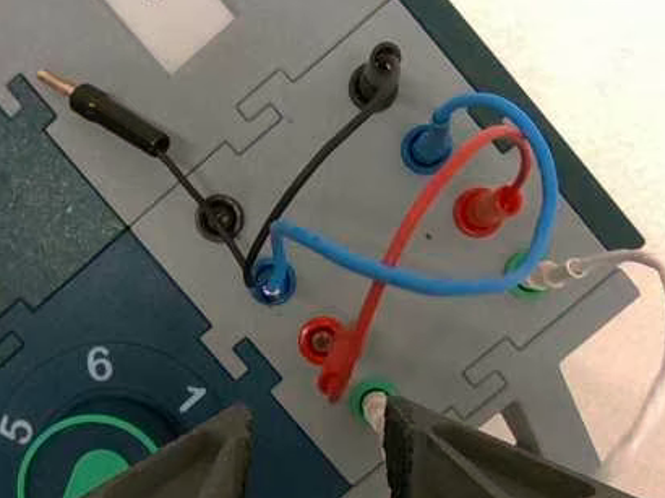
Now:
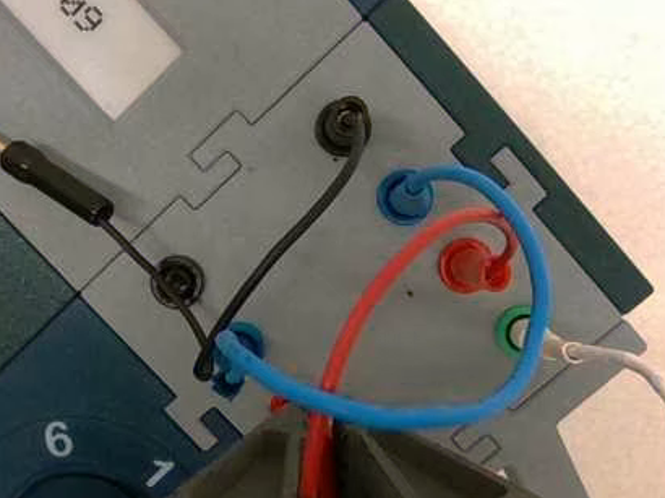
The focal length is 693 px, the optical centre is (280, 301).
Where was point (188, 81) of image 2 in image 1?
[238, 43]
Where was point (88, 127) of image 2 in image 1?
[147, 79]
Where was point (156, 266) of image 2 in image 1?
[204, 199]
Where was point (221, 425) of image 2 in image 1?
[252, 354]
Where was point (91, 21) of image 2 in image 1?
out of view
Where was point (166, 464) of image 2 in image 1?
[199, 391]
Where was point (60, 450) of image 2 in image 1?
[101, 374]
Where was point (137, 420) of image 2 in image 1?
[174, 348]
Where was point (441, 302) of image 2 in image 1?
[456, 245]
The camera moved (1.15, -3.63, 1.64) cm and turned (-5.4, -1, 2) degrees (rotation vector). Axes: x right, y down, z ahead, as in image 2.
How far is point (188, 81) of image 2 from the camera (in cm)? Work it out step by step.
Same point in image 1: (238, 43)
Lens distortion: small
With the camera's turn undone = (238, 43) rotated by (5.4, 1, -2) degrees = (238, -32)
Disparity in y = -32 − 81 = -113 px
Pixels from centre = -32 − 301 = -333 px
Depth = (focal length × move down − pixels from centre × move ahead) ÷ disparity = (693 × (-3.63) − (-333) × 1.64) ÷ (-113) = (-2515.59 − (-546.12)) ÷ (-113) = -1969.47 ÷ (-113) = 17.4 cm
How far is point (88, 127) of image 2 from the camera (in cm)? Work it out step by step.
Same point in image 1: (147, 79)
Lens distortion: small
With the camera's turn undone = (147, 79) rotated by (5.4, 1, -2) degrees = (146, 10)
Disparity in y = 10 − 127 = -117 px
Pixels from centre = 10 − 301 = -291 px
Depth = (focal length × move down − pixels from centre × move ahead) ÷ disparity = (693 × (-3.63) − (-291) × 1.64) ÷ (-117) = (-2515.59 − (-477.24)) ÷ (-117) = -2038.35 ÷ (-117) = 17.4 cm
